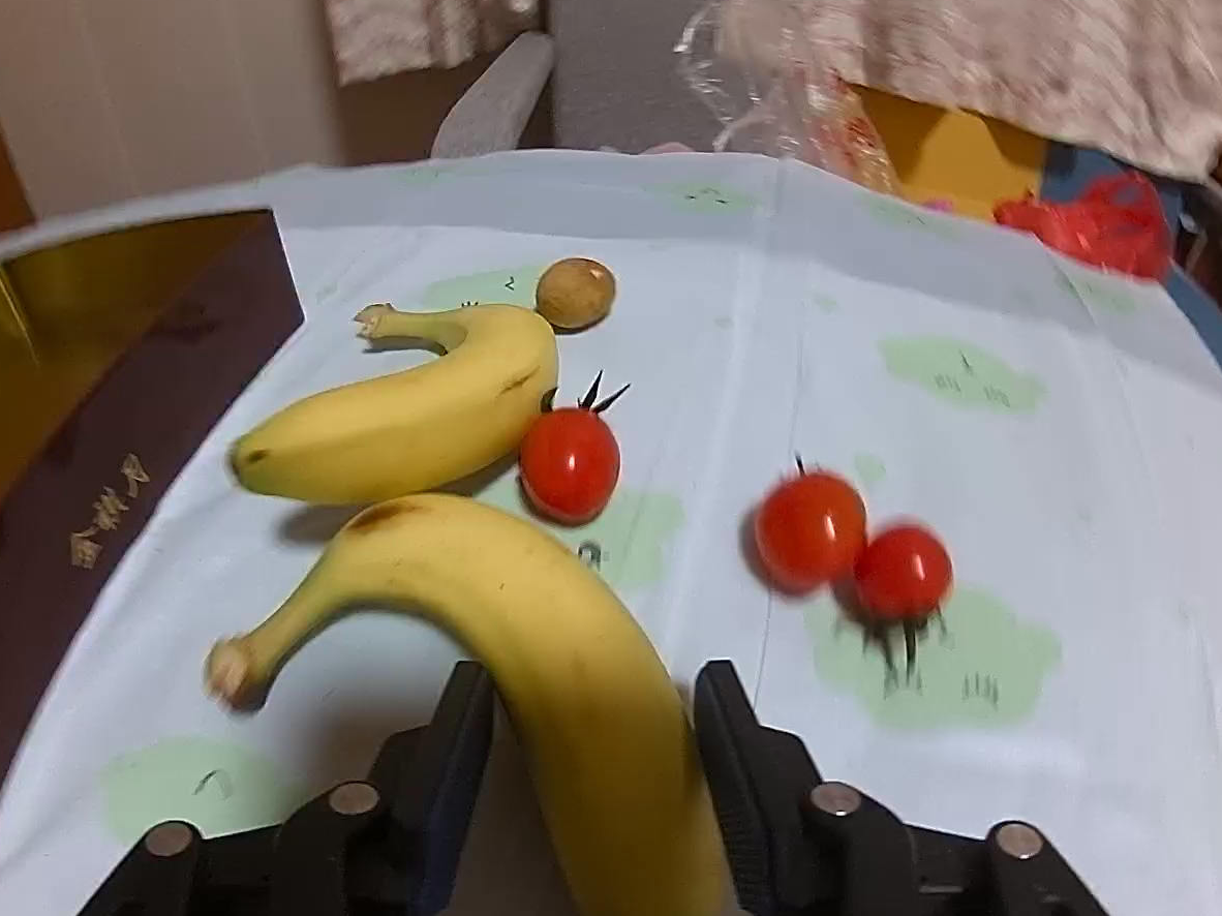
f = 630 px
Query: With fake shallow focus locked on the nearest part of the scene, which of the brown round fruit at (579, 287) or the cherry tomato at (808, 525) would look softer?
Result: the brown round fruit
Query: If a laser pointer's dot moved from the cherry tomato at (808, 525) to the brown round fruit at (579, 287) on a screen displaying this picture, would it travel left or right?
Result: left
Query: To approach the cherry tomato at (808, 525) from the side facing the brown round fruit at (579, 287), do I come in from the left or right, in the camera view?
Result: left
